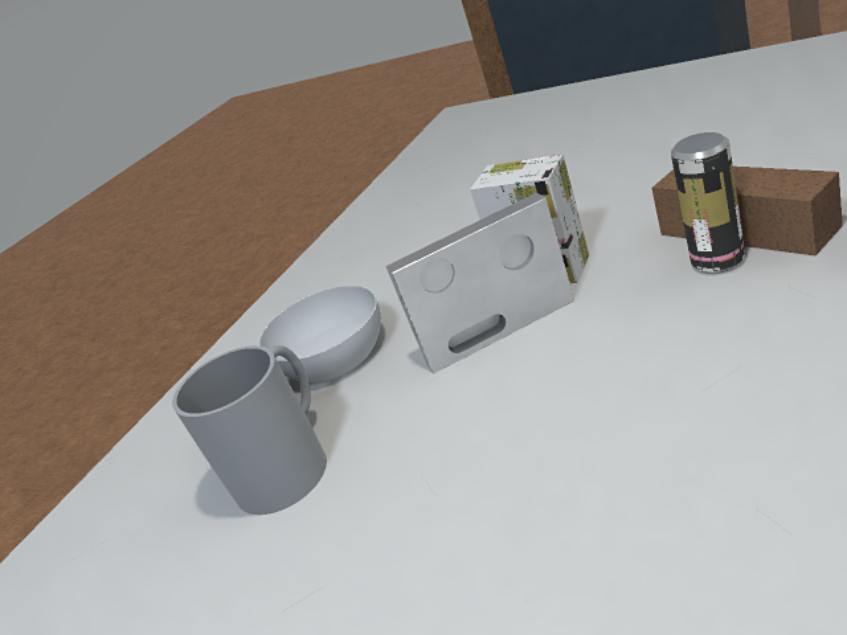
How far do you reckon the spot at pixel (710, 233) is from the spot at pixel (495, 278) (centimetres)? about 21 centimetres
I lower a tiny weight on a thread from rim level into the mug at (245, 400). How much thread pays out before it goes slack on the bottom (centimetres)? about 12 centimetres
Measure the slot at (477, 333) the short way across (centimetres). about 2 centimetres
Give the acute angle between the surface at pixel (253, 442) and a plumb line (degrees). about 0°
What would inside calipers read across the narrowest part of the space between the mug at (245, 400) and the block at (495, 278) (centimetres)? about 12 centimetres
